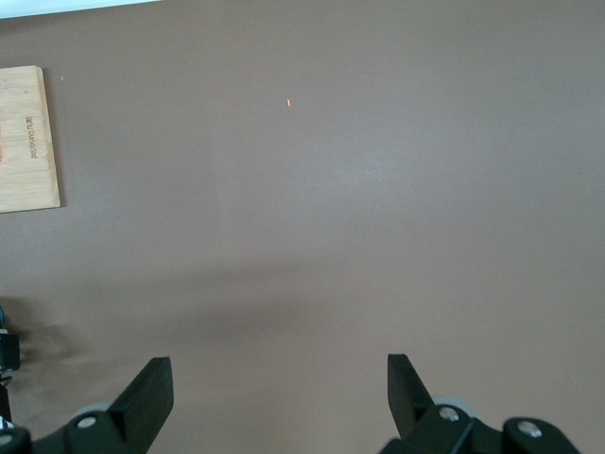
| depth to point (78, 14) | 610 millimeters |
| point (23, 198) z distance from camera | 613 millimeters |
| camera-to-point (266, 90) distance | 609 millimeters |
| depth to point (189, 269) | 630 millimeters |
| point (470, 279)–point (189, 269) distance | 480 millimeters |
| camera-to-point (13, 195) distance | 613 millimeters |
| lens-to-point (423, 71) distance | 600 millimeters |
| distance between point (266, 90) and point (78, 14) | 341 millimeters |
